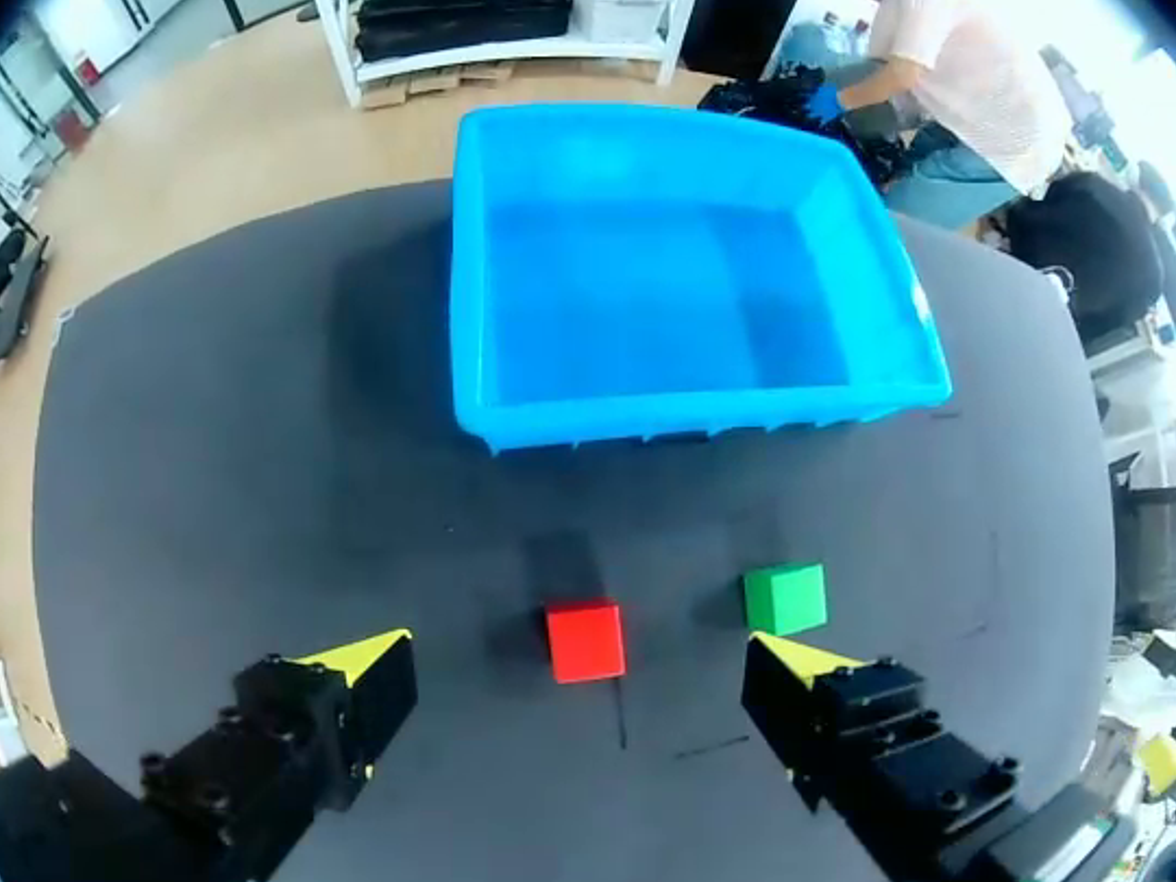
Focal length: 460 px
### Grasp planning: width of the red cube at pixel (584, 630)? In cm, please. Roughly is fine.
The red cube at pixel (584, 630): about 3 cm.

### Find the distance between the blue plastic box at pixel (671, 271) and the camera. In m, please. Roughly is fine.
It's roughly 0.24 m from the lens.

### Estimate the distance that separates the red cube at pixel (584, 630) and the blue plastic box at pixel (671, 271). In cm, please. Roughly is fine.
That's roughly 19 cm.

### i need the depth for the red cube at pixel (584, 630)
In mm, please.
179 mm from the camera.

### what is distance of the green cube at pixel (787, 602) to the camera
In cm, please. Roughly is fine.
The green cube at pixel (787, 602) sits about 19 cm away.

